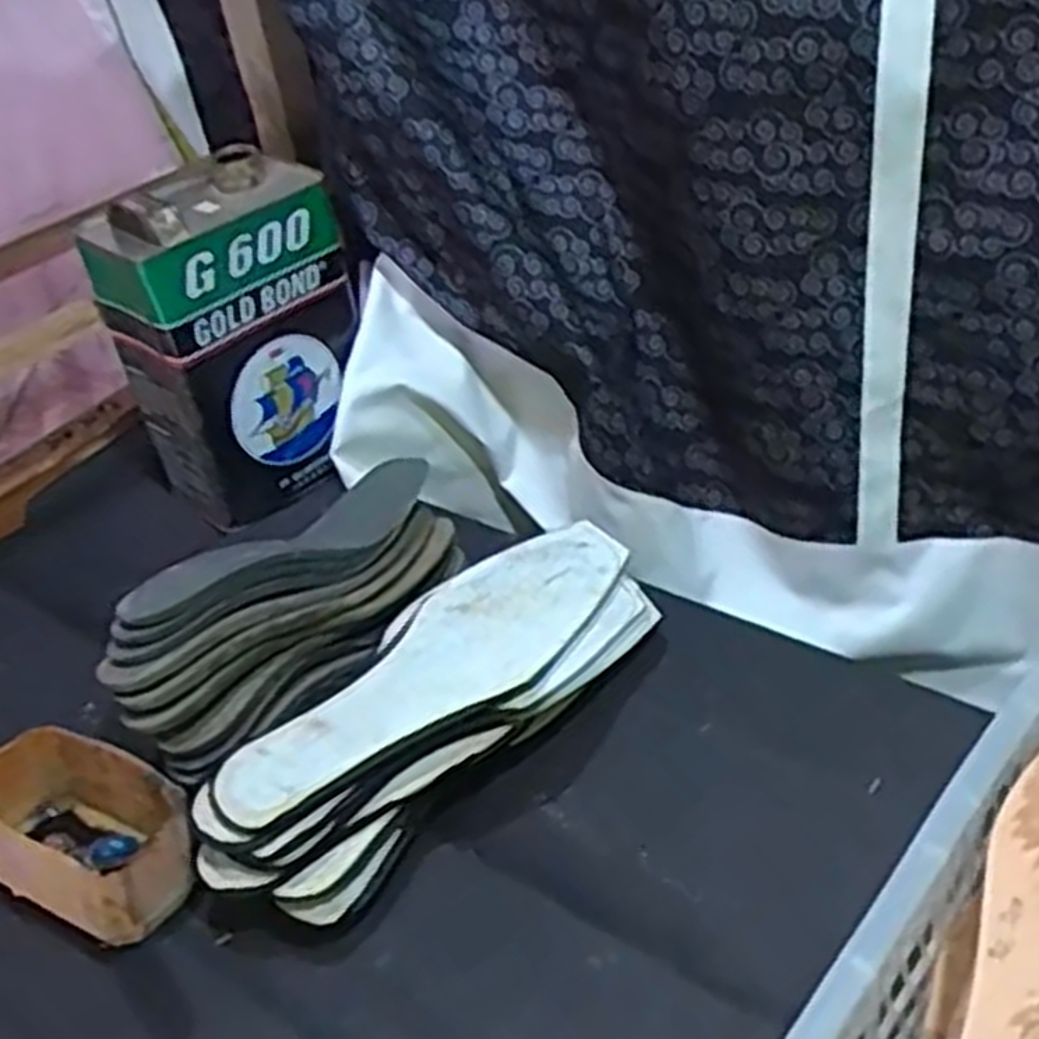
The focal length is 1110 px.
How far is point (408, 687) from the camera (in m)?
0.65
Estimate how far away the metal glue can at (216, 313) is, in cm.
88.0
